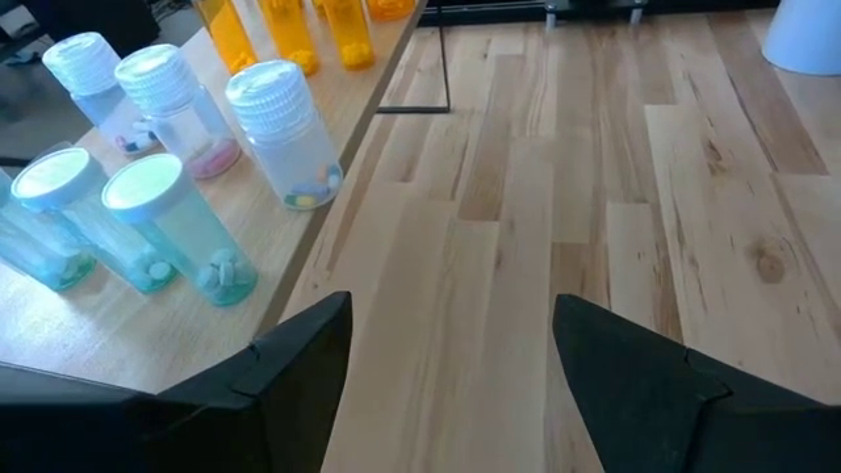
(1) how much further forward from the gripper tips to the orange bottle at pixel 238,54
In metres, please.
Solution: 0.230
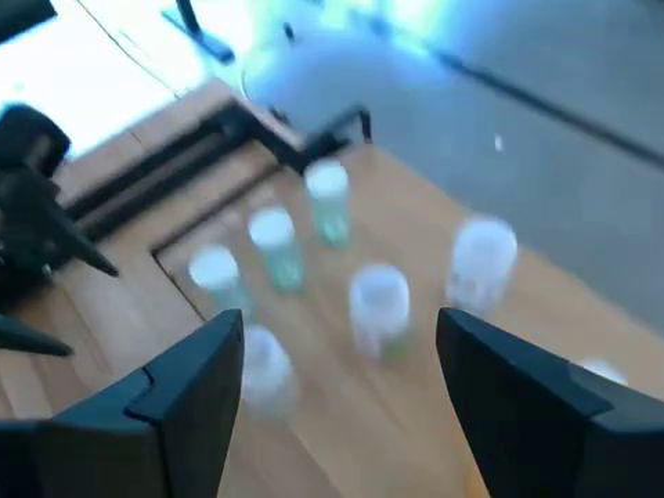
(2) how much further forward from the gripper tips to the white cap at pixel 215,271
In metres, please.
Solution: 0.140
